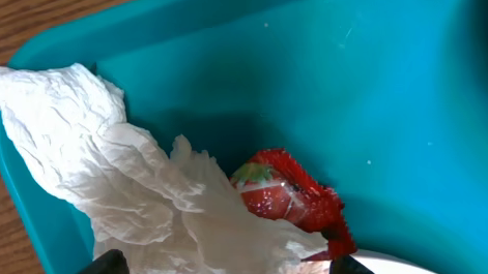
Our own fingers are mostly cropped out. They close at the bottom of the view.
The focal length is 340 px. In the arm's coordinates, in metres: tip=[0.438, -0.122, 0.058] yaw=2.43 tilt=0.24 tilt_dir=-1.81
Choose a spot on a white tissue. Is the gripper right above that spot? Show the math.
White tissue: pixel (163, 206)
Where the gripper would land: (231, 244)
Offset right in the image: about -0.027 m
Offset up in the image: about 0.005 m
Image right, in the arm's axes = (cos(yaw), sin(yaw)) = (cos(2.43), sin(2.43)) = (-0.757, 0.653)
Image up, in the arm's axes = (-sin(yaw), cos(yaw)) = (-0.653, -0.757)
Move = offset right * image right + offset up * image up = -0.027 * (-0.757, 0.653) + 0.005 * (-0.653, -0.757) = (0.017, -0.021) m
New position = tip + move = (0.438, -0.122) + (0.017, -0.021) = (0.455, -0.143) m
Length of the move = sqrt(0.017^2 + (-0.021)^2) = 0.027 m
Lined up (within 0.02 m)? 0.027 >= 0.02, so no
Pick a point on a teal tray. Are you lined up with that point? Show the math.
Teal tray: pixel (262, 58)
Where the gripper would land: (231, 244)
Offset right in the image: about 0.007 m
Offset up in the image: about 0.058 m
Image right, in the arm's axes = (cos(yaw), sin(yaw)) = (cos(2.43), sin(2.43)) = (-0.757, 0.653)
Image up, in the arm's axes = (-sin(yaw), cos(yaw)) = (-0.653, -0.757)
Move = offset right * image right + offset up * image up = 0.007 * (-0.757, 0.653) + 0.058 * (-0.653, -0.757) = (-0.043, -0.039) m
New position = tip + move = (0.438, -0.122) + (-0.043, -0.039) = (0.395, -0.161) m
Length of the move = sqrt((-0.043)^2 + (-0.039)^2) = 0.058 m
Lined up (within 0.02 m)? 0.058 >= 0.02, so no
